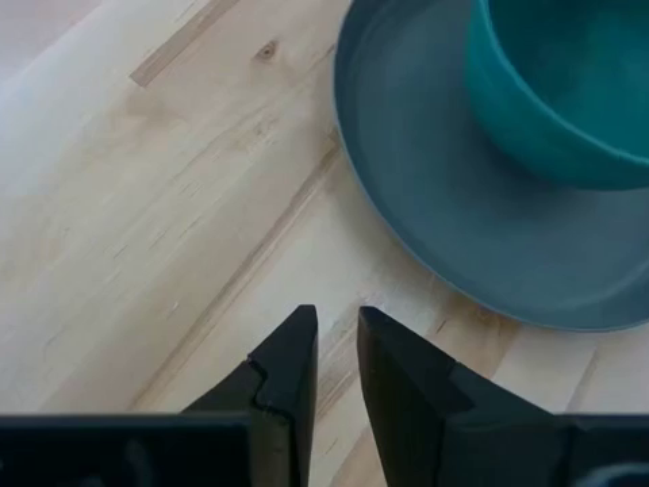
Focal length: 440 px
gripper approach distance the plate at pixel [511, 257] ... 14.2 cm
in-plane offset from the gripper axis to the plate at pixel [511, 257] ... right by 11.4 cm, down by 3.7 cm
